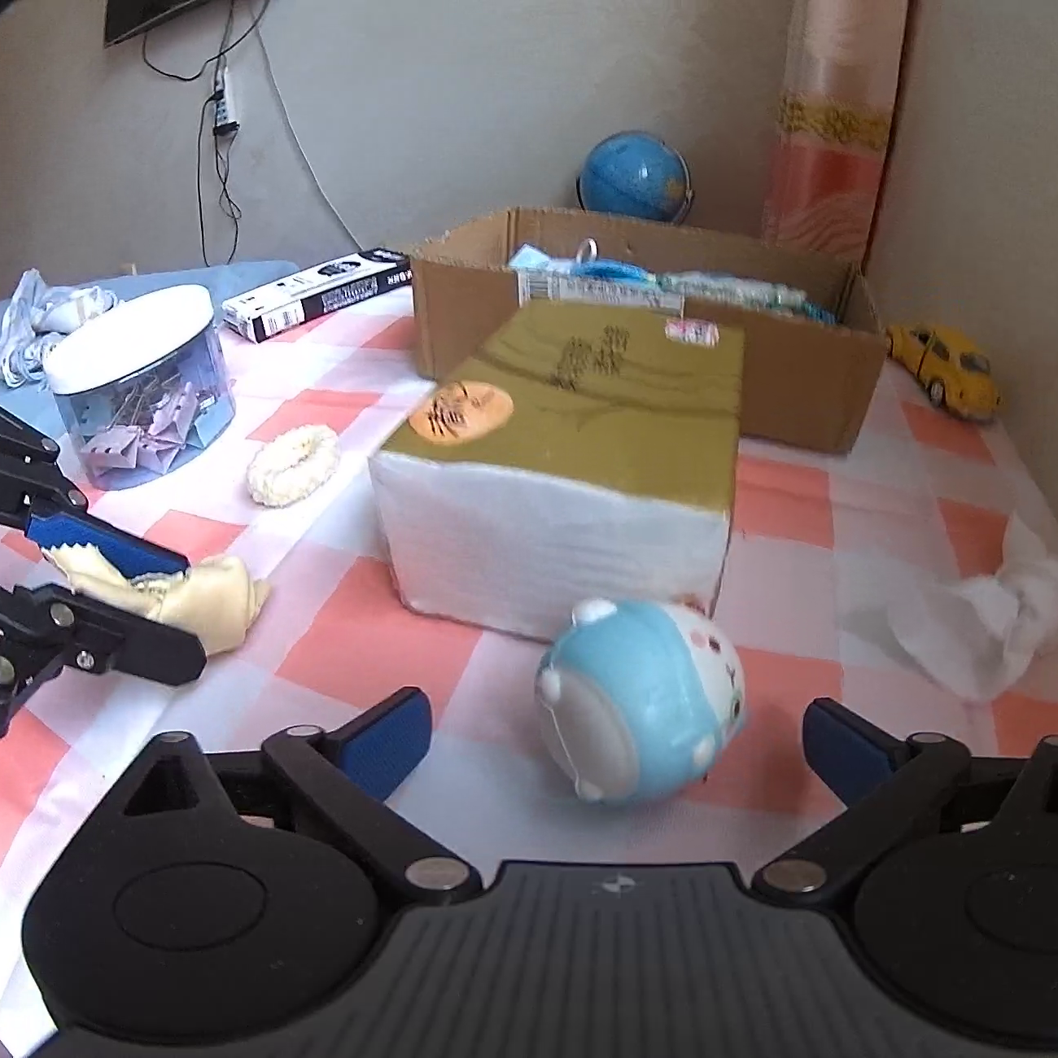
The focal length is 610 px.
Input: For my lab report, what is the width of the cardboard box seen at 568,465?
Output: Probably around 9.3 centimetres.
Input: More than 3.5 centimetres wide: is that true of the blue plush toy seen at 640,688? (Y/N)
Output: Y
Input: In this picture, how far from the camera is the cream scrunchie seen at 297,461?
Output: Somewhere near 22.9 centimetres.
